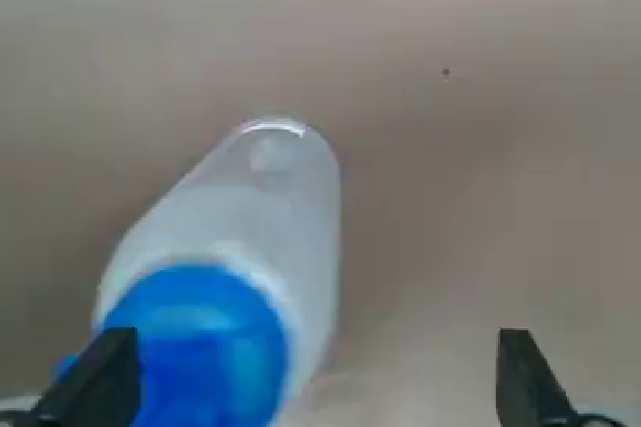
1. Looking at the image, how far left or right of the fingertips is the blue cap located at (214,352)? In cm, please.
left 3.2 cm
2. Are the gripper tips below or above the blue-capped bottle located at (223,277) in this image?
below
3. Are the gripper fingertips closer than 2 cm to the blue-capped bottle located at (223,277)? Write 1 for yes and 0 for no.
0
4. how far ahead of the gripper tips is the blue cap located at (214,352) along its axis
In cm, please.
roughly 1.5 cm
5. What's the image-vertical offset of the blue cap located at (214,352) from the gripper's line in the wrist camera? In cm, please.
down 1.2 cm
